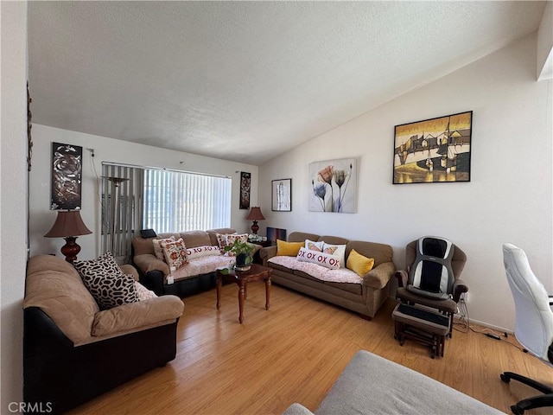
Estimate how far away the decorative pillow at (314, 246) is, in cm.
356.6
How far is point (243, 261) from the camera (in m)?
2.725
